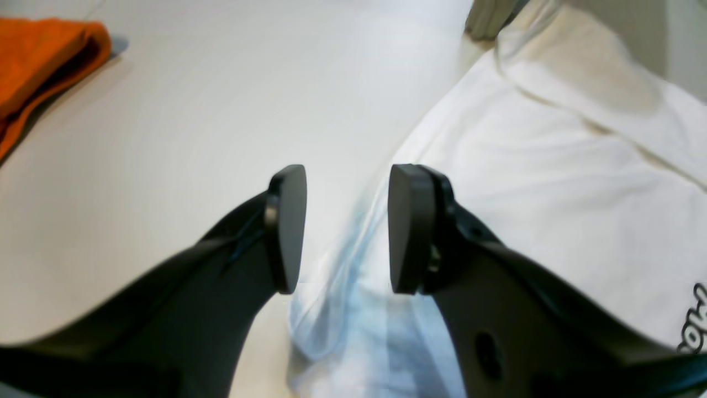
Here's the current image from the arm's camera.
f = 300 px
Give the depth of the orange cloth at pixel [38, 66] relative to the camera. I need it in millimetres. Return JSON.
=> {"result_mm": 236}
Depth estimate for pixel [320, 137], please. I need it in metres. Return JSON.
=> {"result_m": 0.24}
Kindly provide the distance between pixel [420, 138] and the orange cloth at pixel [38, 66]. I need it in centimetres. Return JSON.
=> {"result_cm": 31}
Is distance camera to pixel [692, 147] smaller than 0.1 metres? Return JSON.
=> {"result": false}
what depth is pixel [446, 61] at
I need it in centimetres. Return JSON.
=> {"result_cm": 27}
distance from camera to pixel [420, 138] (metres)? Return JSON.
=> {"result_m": 0.23}
